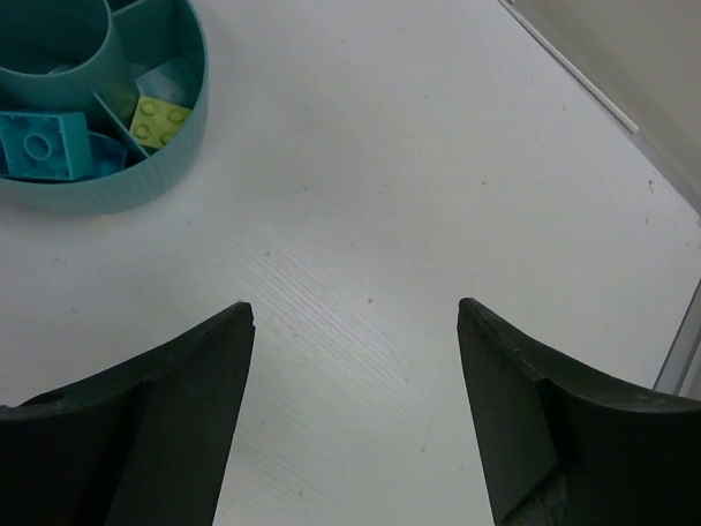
In the image, the sideways direction away from the lime brick @ (159, 120) for the gripper is right.
Looking at the gripper, you'd find the turquoise brick @ (42, 145) off to the left in this shot.
The dish @ (185, 99), when compared with the turquoise brick @ (42, 145) in the photo, sits on the right.
